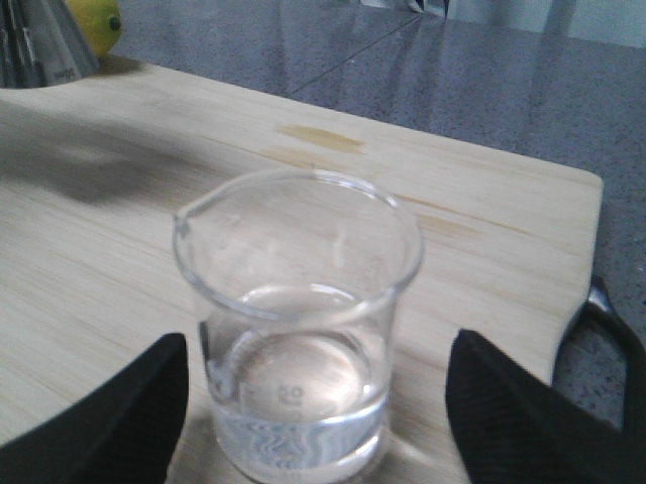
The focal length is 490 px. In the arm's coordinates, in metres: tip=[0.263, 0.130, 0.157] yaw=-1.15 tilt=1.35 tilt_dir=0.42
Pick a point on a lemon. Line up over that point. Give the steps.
Lemon: at (97, 17)
Spot straight below the gripper: (330, 397)
Offset right in the picture ≈ -0.140 m
Offset up in the picture ≈ 0.257 m
Picture right, in the arm's axes = (cos(yaw), sin(yaw)) = (cos(-1.15), sin(-1.15)) = (0.408, -0.913)
Picture up, in the arm's axes = (-sin(yaw), cos(yaw)) = (0.913, 0.408)
Move = offset right * picture right + offset up * picture up = -0.140 * (0.408, -0.913) + 0.257 * (0.913, 0.408) = (0.178, 0.233) m
Goal = tip + move = (0.263, 0.130) + (0.178, 0.233) = (0.441, 0.363) m
Distance to move = sqrt(0.178^2 + 0.233^2) = 0.293 m
Lined up already (within 0.02 m)? 0.293 >= 0.02, so no
